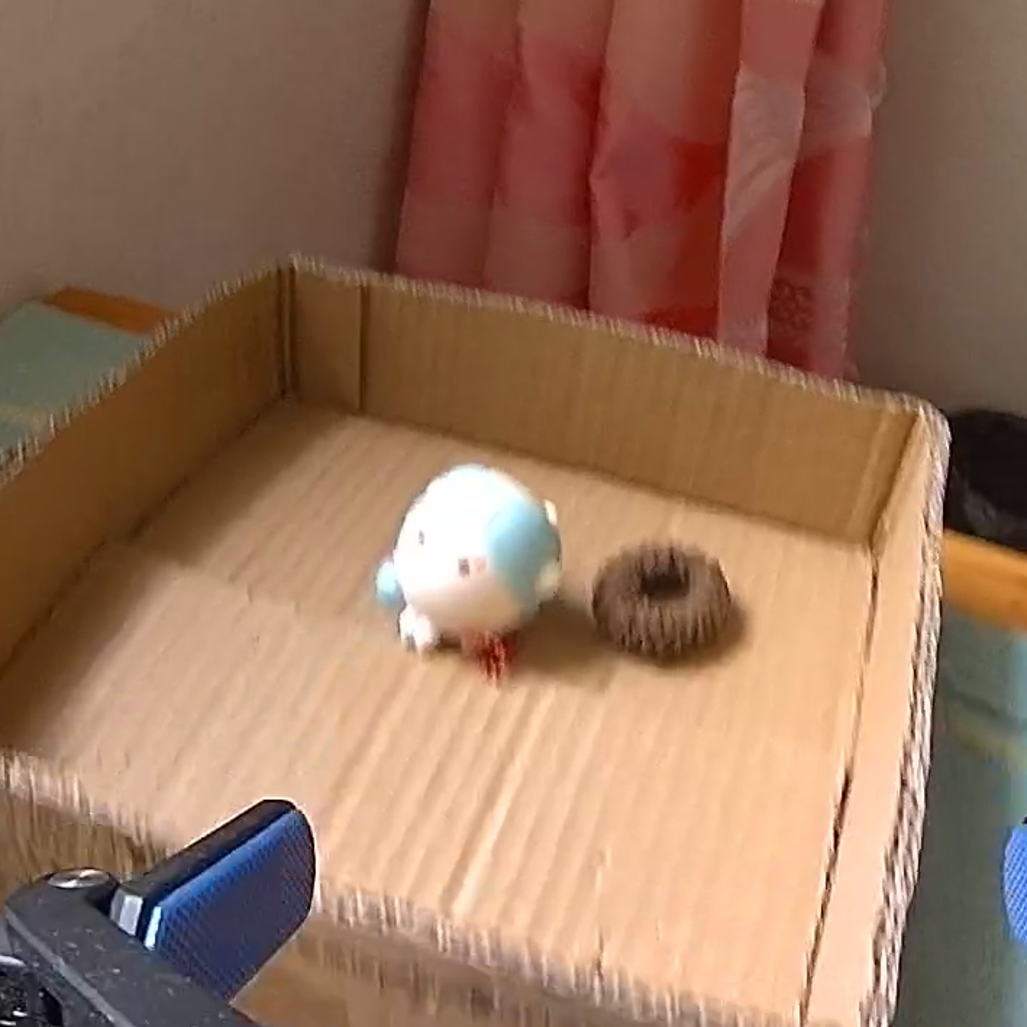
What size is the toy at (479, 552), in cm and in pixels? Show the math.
True size ≈ 5.5 cm
Edges: (414, 648), (525, 488)
Apparent size = sqrt((525 - 414)^2 + (648 - 488)^2) = 195 px
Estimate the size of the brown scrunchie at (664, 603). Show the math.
True size ≈ 4.3 cm
Edges: (594, 584), (730, 618)
Apparent size = sqrt((730 - 594)^2 + (618 - 584)^2) = 140 px
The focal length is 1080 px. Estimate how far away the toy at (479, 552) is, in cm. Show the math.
Depth = focal length * true size / apparent size = 1080 * 5.5 / 195 = 30.5 cm
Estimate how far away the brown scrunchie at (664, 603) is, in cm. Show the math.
Depth = focal length * true size / apparent size = 1080 * 4.3 / 140 = 33.2 cm
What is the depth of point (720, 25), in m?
0.693
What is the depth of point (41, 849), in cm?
19.1
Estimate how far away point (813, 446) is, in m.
0.374
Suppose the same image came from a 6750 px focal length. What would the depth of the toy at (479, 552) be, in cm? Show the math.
Depth = focal length * true size / apparent size = 6750 * 5.5 / 195 = 190.4 cm
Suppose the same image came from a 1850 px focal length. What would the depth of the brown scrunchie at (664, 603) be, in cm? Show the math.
Depth = focal length * true size / apparent size = 1850 * 4.3 / 140 = 56.8 cm
